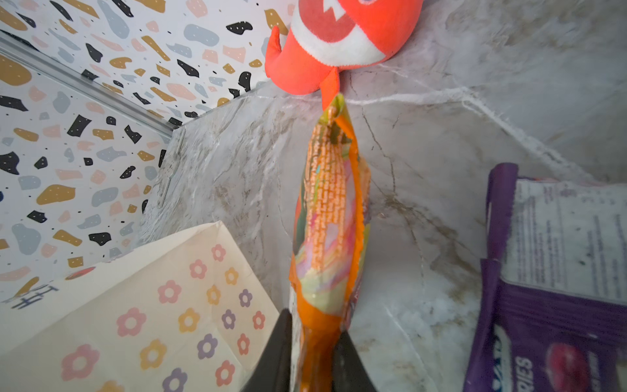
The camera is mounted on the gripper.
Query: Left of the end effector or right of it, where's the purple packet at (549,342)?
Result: Right.
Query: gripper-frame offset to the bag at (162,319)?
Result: Left: 9.4 centimeters, then down: 4.4 centimeters, then forward: 3.3 centimeters.
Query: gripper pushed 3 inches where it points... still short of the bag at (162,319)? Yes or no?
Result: No.
